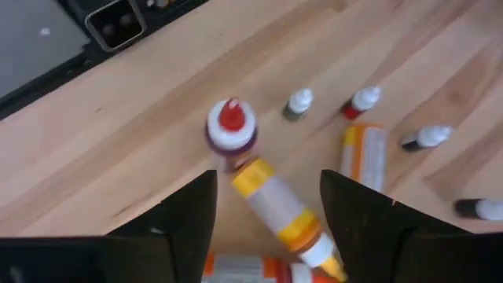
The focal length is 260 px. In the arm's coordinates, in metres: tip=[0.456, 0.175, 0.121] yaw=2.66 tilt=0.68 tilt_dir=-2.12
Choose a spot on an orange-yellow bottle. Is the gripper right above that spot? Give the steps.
Orange-yellow bottle: pixel (277, 203)
Spot straight below the gripper: (258, 203)
Error right in the image: about 0.014 m
Error up in the image: about -0.001 m
Image right, in the arm's axes = (cos(yaw), sin(yaw)) = (cos(2.66), sin(2.66)) = (-0.886, 0.463)
Image up, in the arm's axes = (-sin(yaw), cos(yaw)) = (-0.463, -0.886)
Move = error right * image right + error up * image up = 0.014 * (-0.886, 0.463) + (-0.001) * (-0.463, -0.886) = (-0.012, 0.007) m
Goal = tip + move = (0.456, 0.175) + (-0.012, 0.007) = (0.444, 0.182) m
Distance to move = sqrt((-0.012)^2 + 0.007^2) = 0.014 m
Lined up (within 0.02 m)? 0.014 < 0.02, so yes
